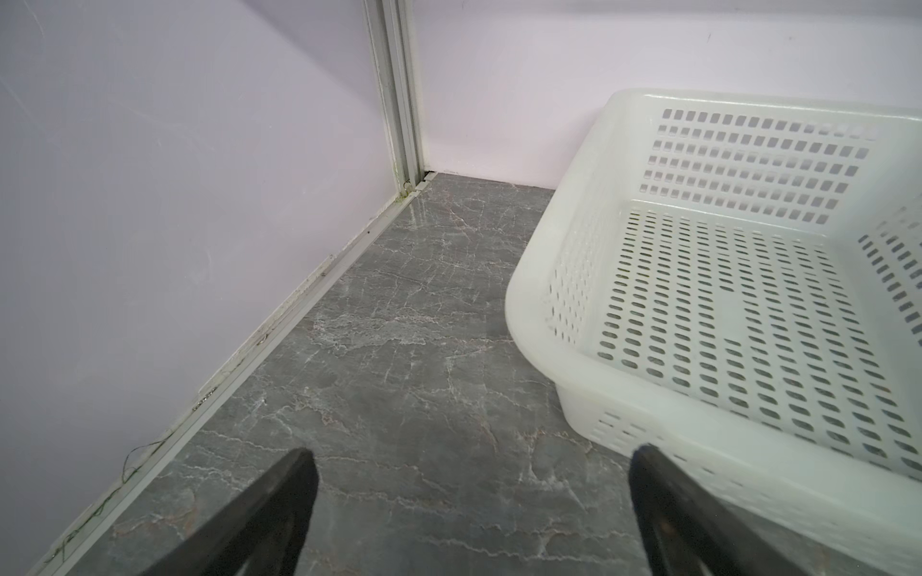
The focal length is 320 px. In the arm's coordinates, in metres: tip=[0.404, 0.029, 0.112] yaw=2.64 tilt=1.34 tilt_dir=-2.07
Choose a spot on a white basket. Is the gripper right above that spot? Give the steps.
White basket: at (718, 272)
Spot straight below the gripper: (470, 562)
Gap right in the image ≈ 0.221 m
Gap up in the image ≈ 0.180 m
Image right, in the arm's axes = (cos(yaw), sin(yaw)) = (cos(2.64), sin(2.64)) = (-0.877, 0.481)
Image up, in the arm's axes = (-sin(yaw), cos(yaw)) = (-0.481, -0.877)
Move = gap right * image right + gap up * image up = 0.221 * (-0.877, 0.481) + 0.180 * (-0.481, -0.877) = (-0.280, -0.052) m
New position = tip + move = (0.404, 0.029) + (-0.280, -0.052) = (0.124, -0.023) m
Distance to move = sqrt((-0.280)^2 + (-0.052)^2) = 0.285 m
Lined up (within 0.02 m)? 0.285 >= 0.02, so no
